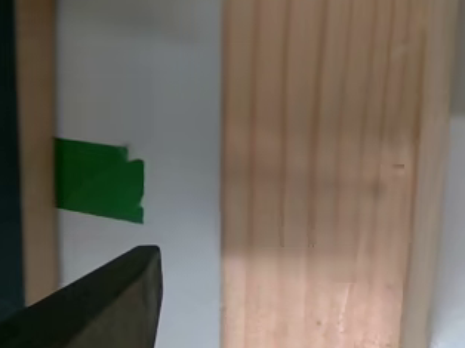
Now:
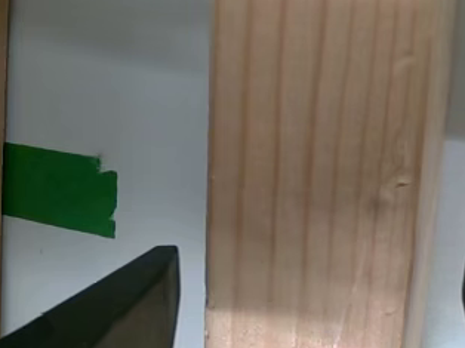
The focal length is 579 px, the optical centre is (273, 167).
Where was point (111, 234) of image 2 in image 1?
[140, 220]
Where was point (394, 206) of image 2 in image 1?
[393, 186]
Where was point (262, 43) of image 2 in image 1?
[269, 35]
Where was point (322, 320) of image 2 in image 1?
[328, 293]
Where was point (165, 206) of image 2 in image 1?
[184, 190]
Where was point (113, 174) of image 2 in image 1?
[140, 162]
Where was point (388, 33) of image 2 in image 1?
[385, 23]
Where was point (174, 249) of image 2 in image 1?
on the gripper
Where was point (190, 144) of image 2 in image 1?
[207, 130]
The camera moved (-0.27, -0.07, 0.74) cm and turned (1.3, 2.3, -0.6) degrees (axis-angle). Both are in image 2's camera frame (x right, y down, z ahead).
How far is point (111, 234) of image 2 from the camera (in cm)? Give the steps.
Match in image 1: (140, 220)
Lens distortion: small
Without the rotation = (140, 220) rotated by (-1.3, -2.3, 0.6) degrees = (114, 232)
Disparity in x = 114 − 111 = 3 px, too small to triangulate
Estimated depth ≈ 18.6 cm
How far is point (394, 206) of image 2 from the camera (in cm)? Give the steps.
Match in image 1: (393, 186)
Lens distortion: small
Without the rotation = (393, 186) rotated by (-1.3, -2.3, 0.6) degrees = (369, 200)
Disparity in x = 369 − 394 = -25 px
Pixels from centre = 369 − 273 = 96 px
Depth = (focal length × move right − pixels from centre × move ahead) ÷ disparity = (579 × (-0.27) − 96 × 0.74) ÷ (-25) = (-156.33 − 71.04) ÷ (-25) = -227.37 ÷ (-25) = 9.1 cm
